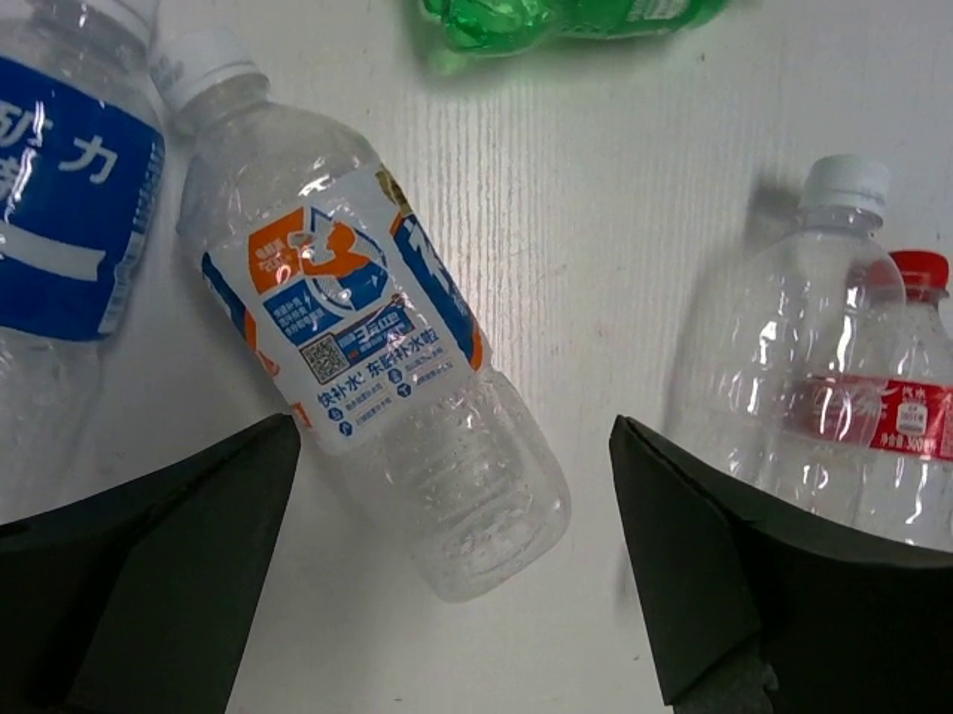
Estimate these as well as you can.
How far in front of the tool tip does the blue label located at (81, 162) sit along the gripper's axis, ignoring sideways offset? 6.0 cm or so.
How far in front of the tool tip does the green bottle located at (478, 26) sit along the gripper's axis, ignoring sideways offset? 13.6 cm or so.
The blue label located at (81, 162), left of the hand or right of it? From what I can see, left.
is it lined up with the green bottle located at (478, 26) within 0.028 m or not no
